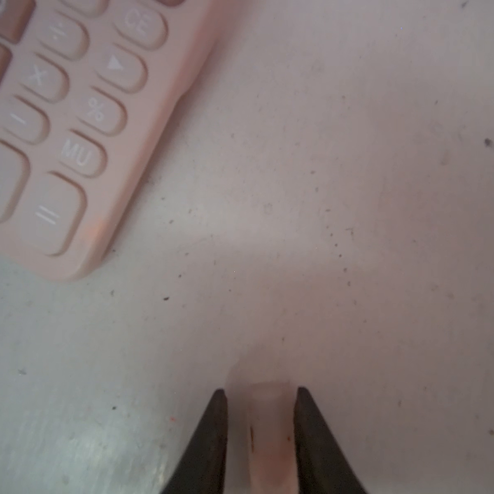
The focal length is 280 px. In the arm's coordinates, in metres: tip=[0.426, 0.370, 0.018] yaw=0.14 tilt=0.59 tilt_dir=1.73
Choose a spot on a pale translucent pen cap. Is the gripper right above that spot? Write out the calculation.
Pale translucent pen cap: at (269, 431)
Going straight down, the gripper lands at: (253, 398)
Error right in the picture ≈ 0.006 m
Error up in the picture ≈ -0.011 m
Picture right, in the arm's axes = (cos(yaw), sin(yaw)) = (cos(0.14), sin(0.14)) = (0.990, 0.140)
Picture up, in the arm's axes = (-sin(yaw), cos(yaw)) = (-0.140, 0.990)
Move = error right × picture right + error up × picture up = 0.006 × (0.990, 0.140) + (-0.011) × (-0.140, 0.990) = (0.007, -0.010) m
Goal = tip + move = (0.426, 0.370) + (0.007, -0.010) = (0.433, 0.360) m
Length of the move = √(0.007² + (-0.010)²) = 0.012 m
Lined up (within 0.02 m)? 0.012 < 0.02, so yes
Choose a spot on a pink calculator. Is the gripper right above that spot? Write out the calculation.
Pink calculator: at (5, 107)
Going straight down, the gripper lands at: (253, 398)
Error right in the picture ≈ -0.078 m
Error up in the picture ≈ 0.091 m
Picture right, in the arm's axes = (cos(yaw), sin(yaw)) = (cos(0.14), sin(0.14)) = (0.990, 0.140)
Picture up, in the arm's axes = (-sin(yaw), cos(yaw)) = (-0.140, 0.990)
Move = error right × picture right + error up × picture up = -0.078 × (0.990, 0.140) + 0.091 × (-0.140, 0.990) = (-0.090, 0.079) m
Goal = tip + move = (0.426, 0.370) + (-0.090, 0.079) = (0.336, 0.449) m
Length of the move = √((-0.090)² + 0.079²) = 0.120 m
Lined up (within 0.02 m)? 0.120 ≥ 0.02, so no
